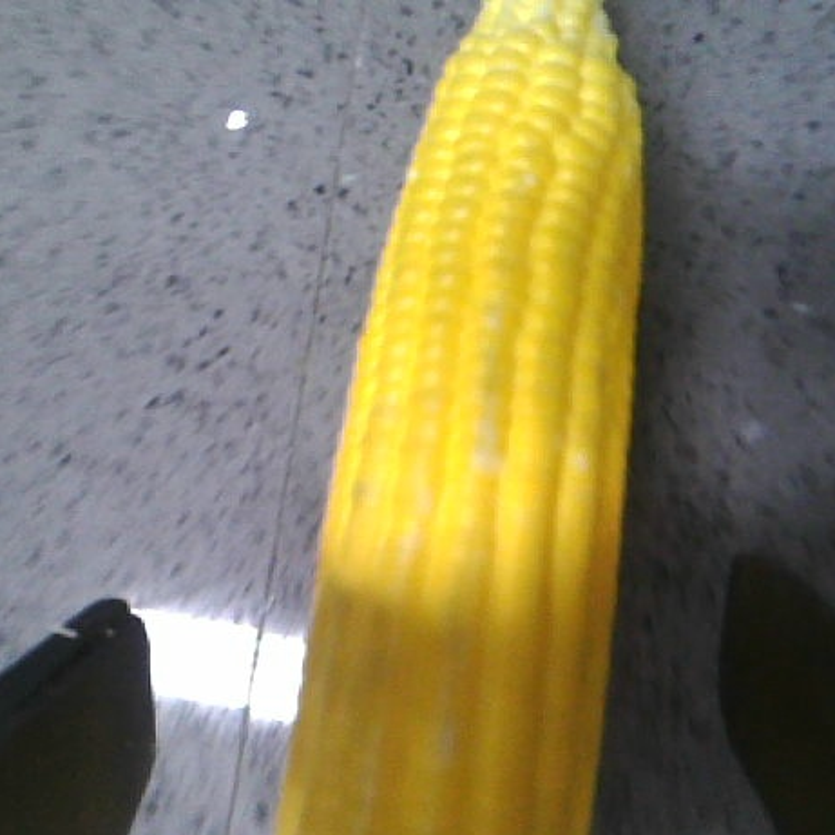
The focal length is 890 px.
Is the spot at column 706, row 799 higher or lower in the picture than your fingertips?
lower
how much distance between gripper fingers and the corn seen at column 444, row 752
1.5 centimetres
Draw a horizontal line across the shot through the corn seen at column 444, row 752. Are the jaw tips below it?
no
